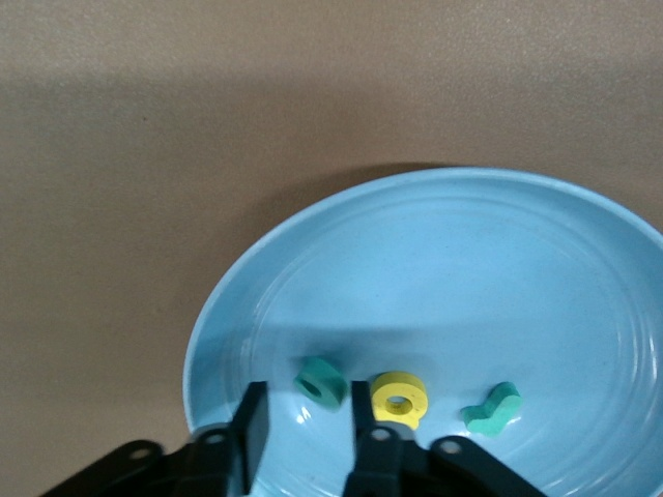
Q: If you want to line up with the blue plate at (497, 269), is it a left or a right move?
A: Right
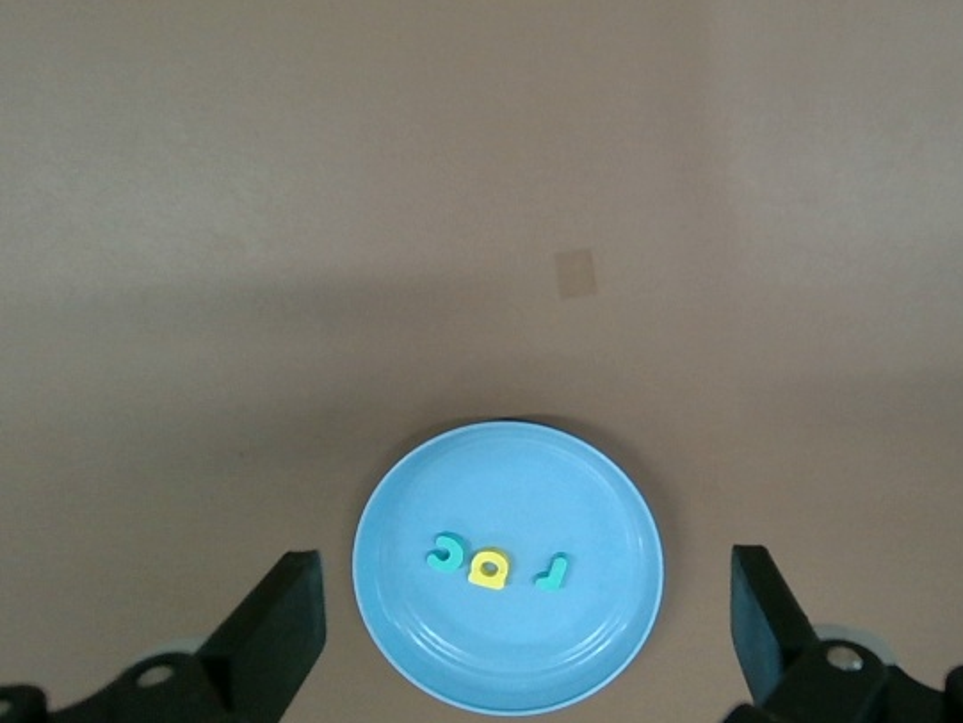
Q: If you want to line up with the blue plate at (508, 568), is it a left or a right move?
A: Left
